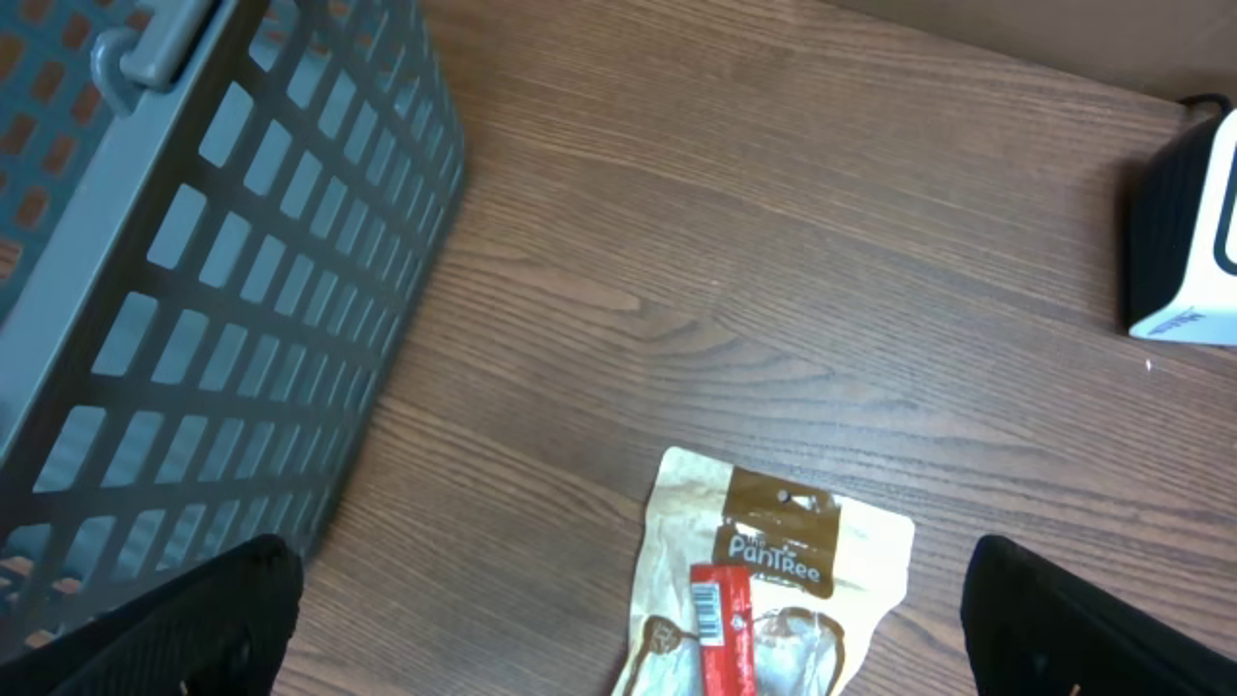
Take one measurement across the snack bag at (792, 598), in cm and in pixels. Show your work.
Actual span: about 14.6 cm
Edges: (636, 570), (883, 615)
Span in the image = sqrt((883 - 636)^2 + (615 - 570)^2) = 251 px
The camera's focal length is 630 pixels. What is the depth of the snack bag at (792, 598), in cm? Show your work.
Depth = focal length * actual span / span in the image = 630 * 14.6 / 251 = 36.6 cm
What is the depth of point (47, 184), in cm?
38.6
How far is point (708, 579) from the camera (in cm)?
35.7
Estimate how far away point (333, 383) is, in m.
0.332
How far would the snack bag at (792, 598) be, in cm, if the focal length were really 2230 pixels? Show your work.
Depth = focal length * actual span / span in the image = 2230 * 14.6 / 251 = 129.7 cm
